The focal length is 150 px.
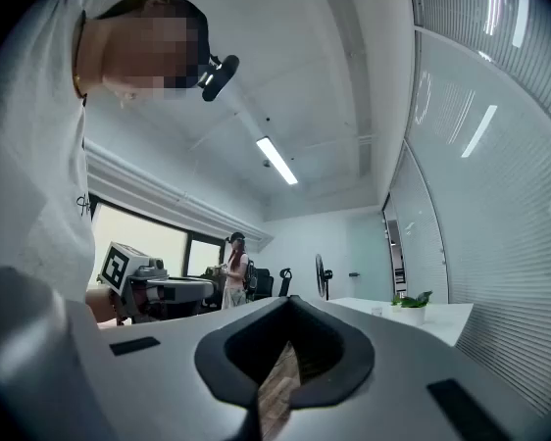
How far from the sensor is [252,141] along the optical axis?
8.615ft

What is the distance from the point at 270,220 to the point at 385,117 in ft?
11.55

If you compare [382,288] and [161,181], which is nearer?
[161,181]

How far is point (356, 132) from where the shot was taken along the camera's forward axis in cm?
216.9

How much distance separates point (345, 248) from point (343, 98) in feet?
9.07

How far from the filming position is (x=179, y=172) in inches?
91.10

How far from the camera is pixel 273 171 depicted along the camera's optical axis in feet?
11.31

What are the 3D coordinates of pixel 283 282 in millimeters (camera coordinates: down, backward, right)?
(936, -2128, 114)

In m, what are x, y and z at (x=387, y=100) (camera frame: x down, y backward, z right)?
(-1.445, -1.184, 1.279)

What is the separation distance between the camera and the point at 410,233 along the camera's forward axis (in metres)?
1.41

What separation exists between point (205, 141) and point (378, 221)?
12.702ft

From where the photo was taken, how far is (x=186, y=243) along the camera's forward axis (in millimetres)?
2618

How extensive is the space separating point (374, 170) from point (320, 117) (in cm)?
166.0

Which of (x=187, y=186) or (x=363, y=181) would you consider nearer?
(x=187, y=186)

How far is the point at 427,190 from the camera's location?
0.91 metres

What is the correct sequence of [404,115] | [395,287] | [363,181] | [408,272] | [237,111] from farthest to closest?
[363,181]
[395,287]
[237,111]
[408,272]
[404,115]

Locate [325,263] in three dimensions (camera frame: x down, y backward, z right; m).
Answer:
(0.940, -3.064, 1.098)

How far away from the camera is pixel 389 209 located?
8.002ft

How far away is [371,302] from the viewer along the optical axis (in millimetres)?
1074

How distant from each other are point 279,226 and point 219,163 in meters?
2.18

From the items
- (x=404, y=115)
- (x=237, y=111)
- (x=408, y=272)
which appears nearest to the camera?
(x=404, y=115)

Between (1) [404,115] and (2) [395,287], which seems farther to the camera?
(2) [395,287]

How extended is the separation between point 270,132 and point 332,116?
110.0 cm
